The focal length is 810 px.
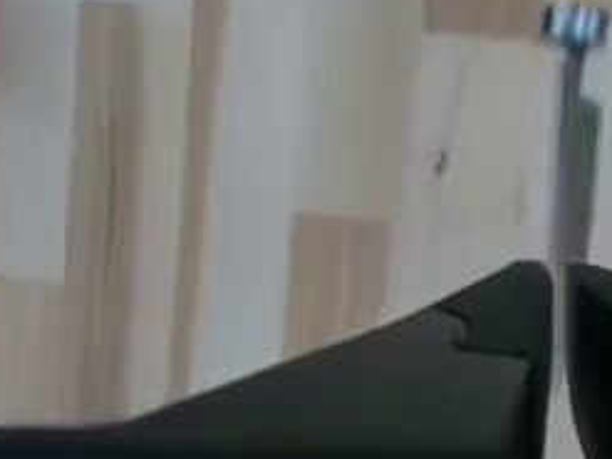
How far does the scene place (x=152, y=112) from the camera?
326 mm

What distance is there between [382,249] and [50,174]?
0.431ft

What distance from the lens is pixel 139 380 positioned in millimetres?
345

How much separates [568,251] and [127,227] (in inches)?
6.77

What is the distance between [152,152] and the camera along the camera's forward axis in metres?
0.329

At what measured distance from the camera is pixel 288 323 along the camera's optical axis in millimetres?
329

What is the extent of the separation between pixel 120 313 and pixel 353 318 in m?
0.091

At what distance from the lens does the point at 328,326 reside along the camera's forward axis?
327mm

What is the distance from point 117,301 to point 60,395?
0.045 meters

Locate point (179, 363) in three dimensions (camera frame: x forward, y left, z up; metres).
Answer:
(0.341, 0.047, -0.052)

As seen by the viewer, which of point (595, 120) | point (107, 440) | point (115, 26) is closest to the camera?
point (107, 440)

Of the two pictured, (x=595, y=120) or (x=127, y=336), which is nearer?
(x=595, y=120)

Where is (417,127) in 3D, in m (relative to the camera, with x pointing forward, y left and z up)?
(0.307, -0.043, 0.039)

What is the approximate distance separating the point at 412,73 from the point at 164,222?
0.369 ft

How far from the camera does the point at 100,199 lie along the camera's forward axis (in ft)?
1.101

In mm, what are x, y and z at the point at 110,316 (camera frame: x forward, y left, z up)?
(343, 74, -33)

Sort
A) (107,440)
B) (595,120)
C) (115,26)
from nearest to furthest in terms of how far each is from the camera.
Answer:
1. (107,440)
2. (595,120)
3. (115,26)

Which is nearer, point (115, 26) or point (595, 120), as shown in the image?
point (595, 120)

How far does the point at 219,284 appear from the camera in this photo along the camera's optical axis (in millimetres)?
332

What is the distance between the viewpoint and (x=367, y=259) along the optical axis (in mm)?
319

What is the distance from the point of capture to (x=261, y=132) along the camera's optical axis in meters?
0.319

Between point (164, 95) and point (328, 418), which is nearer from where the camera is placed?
point (328, 418)

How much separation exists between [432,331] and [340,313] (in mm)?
257
